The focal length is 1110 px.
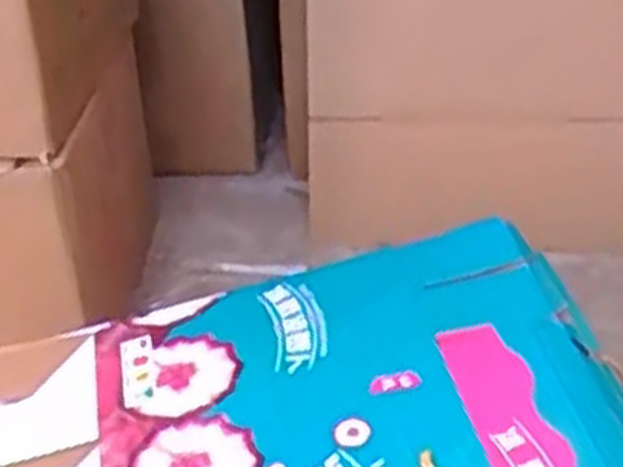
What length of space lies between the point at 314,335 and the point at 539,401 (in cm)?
18.6

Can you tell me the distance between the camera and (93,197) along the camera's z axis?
1.22 meters

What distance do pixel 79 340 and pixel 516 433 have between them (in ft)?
1.22

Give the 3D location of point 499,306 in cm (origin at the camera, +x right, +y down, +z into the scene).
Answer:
(14.5, 5.7, 86.9)

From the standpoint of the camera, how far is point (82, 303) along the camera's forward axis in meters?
1.30

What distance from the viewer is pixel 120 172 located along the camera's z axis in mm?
1317

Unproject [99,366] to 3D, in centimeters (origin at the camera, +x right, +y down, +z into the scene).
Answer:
(-17.1, 10.7, 87.7)

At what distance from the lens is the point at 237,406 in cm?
82.5

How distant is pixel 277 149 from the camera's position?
1.81 meters

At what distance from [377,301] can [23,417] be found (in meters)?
0.30

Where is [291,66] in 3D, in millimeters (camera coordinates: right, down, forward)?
(-31, -248, 1656)

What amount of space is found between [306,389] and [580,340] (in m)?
0.21

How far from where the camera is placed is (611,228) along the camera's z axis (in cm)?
162.7

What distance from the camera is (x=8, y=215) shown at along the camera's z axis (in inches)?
46.55

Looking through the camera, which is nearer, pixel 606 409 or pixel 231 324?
pixel 606 409

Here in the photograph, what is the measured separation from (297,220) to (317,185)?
8.3 centimetres

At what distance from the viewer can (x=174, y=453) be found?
2.620ft

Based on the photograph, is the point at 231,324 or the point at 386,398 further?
the point at 231,324

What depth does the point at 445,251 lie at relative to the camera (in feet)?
3.04

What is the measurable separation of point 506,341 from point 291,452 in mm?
189
